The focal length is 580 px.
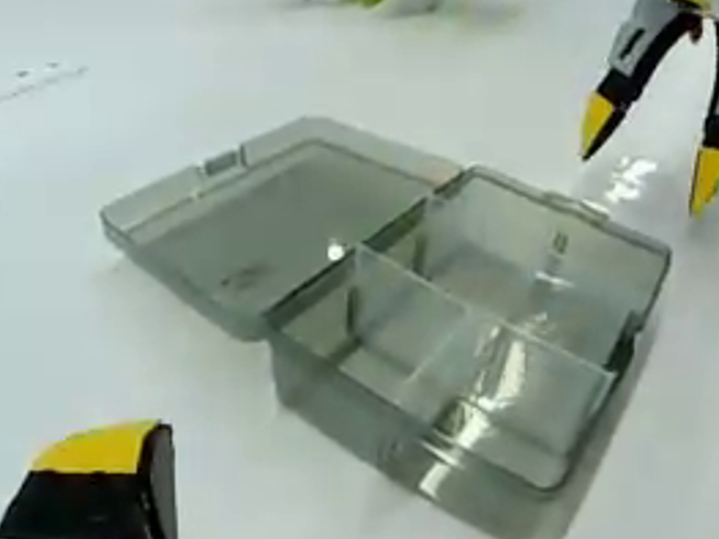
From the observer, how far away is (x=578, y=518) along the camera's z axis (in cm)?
19.1

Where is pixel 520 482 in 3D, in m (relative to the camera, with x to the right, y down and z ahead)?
(0.044, 0.064, 0.156)

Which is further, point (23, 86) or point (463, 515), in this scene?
point (23, 86)

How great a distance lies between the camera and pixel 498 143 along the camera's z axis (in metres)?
0.420

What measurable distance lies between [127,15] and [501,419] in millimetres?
599

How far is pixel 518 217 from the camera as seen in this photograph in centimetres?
29.1

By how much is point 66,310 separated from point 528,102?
418mm

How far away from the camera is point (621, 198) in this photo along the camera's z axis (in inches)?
14.72

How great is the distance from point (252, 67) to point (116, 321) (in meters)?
0.317

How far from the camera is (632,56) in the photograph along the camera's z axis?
0.322 metres

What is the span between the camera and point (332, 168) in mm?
326

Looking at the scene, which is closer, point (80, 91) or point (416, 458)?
point (416, 458)

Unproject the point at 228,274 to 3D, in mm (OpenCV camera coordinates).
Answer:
(-57, 3, 244)

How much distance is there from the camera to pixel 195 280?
239 mm

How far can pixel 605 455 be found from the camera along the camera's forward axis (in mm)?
213

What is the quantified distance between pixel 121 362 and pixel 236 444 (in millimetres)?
65

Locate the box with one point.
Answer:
(427,302)

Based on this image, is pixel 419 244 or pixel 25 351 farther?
pixel 419 244
